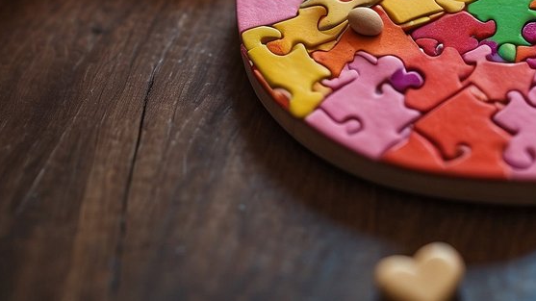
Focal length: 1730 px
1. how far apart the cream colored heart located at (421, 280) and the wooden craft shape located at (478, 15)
Around 98 millimetres.
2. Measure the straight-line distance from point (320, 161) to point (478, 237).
Around 57 millimetres.
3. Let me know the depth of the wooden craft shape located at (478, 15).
Around 557 millimetres.
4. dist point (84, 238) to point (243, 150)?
Around 56 millimetres.
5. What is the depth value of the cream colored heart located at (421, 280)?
Around 495 millimetres.
